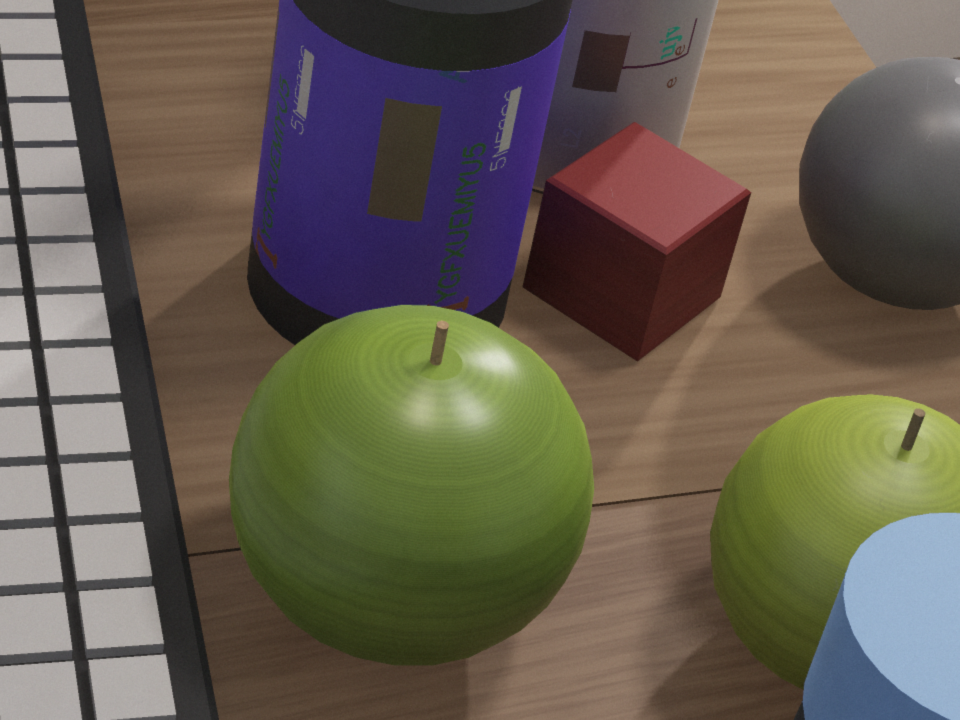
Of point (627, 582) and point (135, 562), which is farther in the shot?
point (627, 582)

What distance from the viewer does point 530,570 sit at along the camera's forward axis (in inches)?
19.55

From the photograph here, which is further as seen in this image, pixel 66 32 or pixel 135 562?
pixel 66 32

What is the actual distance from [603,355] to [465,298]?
0.046 meters

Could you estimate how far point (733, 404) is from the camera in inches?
24.08

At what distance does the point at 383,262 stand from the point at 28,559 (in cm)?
11.6

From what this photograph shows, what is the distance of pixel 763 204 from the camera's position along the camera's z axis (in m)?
0.676

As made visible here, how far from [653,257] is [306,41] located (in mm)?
106

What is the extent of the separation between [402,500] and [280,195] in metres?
0.124

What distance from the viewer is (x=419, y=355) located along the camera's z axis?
498mm

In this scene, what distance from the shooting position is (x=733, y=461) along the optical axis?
596 millimetres

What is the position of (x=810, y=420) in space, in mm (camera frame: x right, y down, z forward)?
(72, 13, 525)

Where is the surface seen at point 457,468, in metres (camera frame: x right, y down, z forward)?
(-0.005, 0.022, 0.484)

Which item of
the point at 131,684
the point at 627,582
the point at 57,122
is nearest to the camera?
the point at 131,684

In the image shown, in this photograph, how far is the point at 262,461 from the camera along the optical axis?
49.7 centimetres

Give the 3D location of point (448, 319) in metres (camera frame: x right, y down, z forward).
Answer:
(-0.007, -0.009, 0.511)

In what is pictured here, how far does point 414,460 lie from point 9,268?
5.81 inches

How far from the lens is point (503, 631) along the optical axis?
0.507 metres

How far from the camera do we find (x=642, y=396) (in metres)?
0.608

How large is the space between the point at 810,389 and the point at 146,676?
0.206m

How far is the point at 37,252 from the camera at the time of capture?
23.18 inches

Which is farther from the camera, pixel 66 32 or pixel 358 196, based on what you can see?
pixel 66 32

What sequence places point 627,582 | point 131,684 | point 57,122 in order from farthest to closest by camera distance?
point 57,122 → point 627,582 → point 131,684
